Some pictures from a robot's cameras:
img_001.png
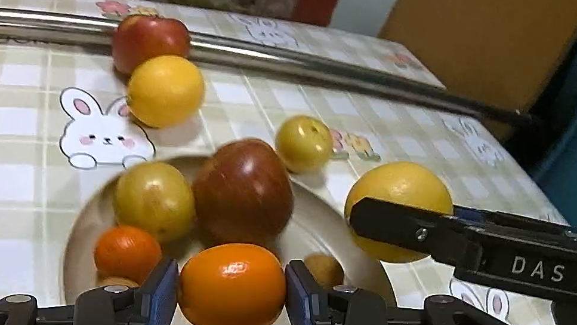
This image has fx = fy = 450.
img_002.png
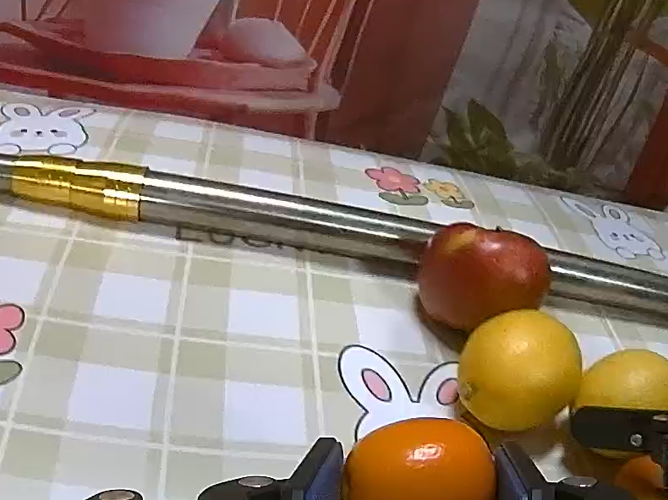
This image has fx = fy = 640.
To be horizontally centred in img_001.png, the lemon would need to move right.
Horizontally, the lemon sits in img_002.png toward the right.
